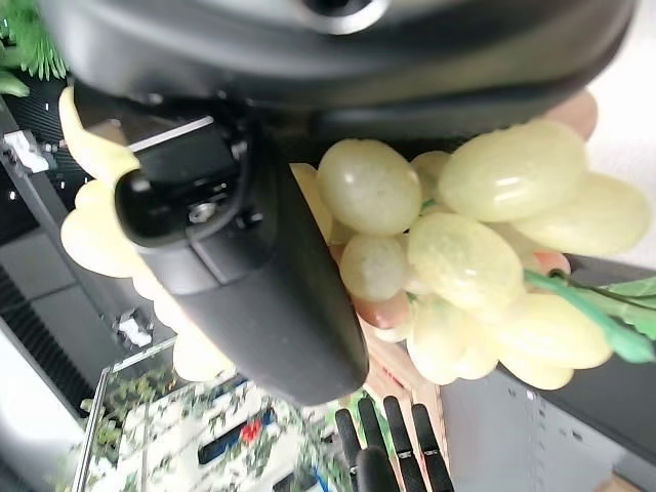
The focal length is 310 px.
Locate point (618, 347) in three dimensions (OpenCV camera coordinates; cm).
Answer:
(7.4, 2.3, 7.7)

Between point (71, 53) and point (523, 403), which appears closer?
point (71, 53)

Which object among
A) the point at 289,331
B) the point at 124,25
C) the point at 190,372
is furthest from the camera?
the point at 190,372

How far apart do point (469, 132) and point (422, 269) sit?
0.034 m

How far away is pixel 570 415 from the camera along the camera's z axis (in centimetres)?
39.6

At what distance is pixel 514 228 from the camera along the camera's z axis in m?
0.077

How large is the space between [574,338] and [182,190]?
0.099m

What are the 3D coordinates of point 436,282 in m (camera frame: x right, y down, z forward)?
(0.029, 0.007, 0.081)

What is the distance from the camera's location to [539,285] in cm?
8.2

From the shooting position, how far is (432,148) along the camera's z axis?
0.080m

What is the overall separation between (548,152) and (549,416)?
0.510m

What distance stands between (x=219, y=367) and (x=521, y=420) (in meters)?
0.556

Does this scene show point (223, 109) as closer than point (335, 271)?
Yes

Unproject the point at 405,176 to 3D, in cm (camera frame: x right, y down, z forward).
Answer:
(1.9, -1.9, 7.3)

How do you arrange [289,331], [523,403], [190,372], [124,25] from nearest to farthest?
[124,25], [289,331], [190,372], [523,403]

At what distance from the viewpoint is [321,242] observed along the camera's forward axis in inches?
2.88

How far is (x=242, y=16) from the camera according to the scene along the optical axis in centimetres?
4.1

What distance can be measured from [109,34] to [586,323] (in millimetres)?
113

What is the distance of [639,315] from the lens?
0.257 ft

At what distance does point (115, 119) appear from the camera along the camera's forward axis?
51 mm

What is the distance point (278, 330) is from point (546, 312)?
7.2cm

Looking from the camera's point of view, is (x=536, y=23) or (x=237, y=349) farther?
(x=237, y=349)

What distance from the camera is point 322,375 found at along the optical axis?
0.078 metres
